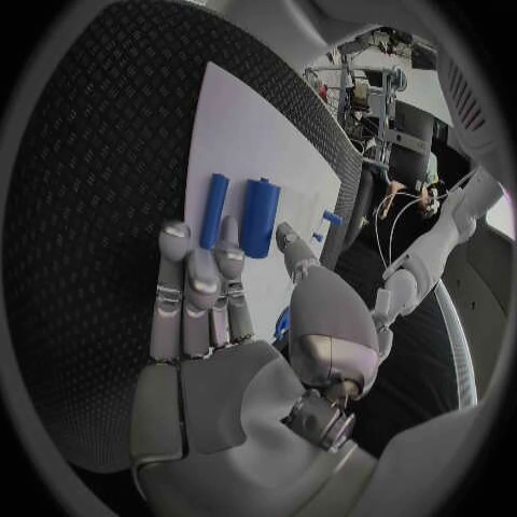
The cylinder located at (261, 201) measures 3.0 cm across.
The cylinder located at (261, 201) appears at a camera distance of 13.2 cm.
